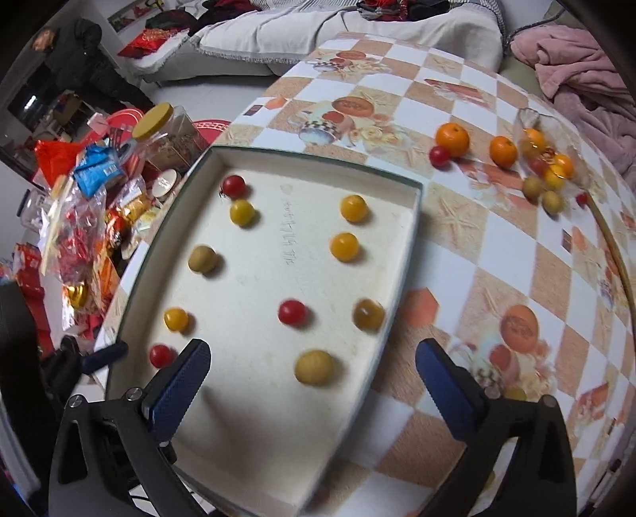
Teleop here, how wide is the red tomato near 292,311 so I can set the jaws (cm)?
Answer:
2.0 cm
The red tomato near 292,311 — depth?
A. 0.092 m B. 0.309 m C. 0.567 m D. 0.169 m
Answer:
D. 0.169 m
